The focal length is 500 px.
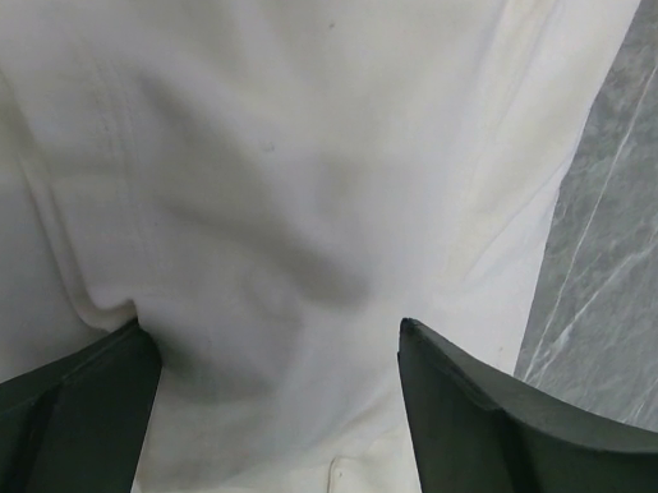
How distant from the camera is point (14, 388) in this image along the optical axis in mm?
85

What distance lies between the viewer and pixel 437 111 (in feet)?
0.58

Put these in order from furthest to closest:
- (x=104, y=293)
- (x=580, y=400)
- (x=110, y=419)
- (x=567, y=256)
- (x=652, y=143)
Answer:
(x=580, y=400) > (x=652, y=143) > (x=567, y=256) > (x=104, y=293) > (x=110, y=419)

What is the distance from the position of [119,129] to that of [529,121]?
6.47 inches

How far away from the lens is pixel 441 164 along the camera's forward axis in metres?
0.18

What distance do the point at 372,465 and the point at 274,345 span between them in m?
0.10

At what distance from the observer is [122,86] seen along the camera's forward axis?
119 mm

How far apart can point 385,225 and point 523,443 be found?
115 mm

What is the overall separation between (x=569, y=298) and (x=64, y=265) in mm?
287

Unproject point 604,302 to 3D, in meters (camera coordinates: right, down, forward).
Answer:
(0.187, 0.038, 0.347)

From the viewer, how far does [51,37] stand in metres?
0.11

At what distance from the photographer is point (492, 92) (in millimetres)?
193

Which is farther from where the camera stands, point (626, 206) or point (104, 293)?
point (626, 206)

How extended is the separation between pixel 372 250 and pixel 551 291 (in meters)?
0.17

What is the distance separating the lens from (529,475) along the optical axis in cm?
6.5

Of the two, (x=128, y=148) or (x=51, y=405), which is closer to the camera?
(x=51, y=405)

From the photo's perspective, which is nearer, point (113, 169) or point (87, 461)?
point (87, 461)

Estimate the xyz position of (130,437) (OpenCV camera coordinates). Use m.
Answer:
(-0.049, 0.047, 0.118)

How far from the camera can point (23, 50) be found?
4.24 inches

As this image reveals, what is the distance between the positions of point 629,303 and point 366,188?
298 millimetres

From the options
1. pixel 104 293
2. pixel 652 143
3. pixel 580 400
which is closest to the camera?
pixel 104 293

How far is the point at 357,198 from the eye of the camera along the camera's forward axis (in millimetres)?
166

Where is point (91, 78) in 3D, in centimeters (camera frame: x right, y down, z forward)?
(-5.6, -4.0, 11.6)
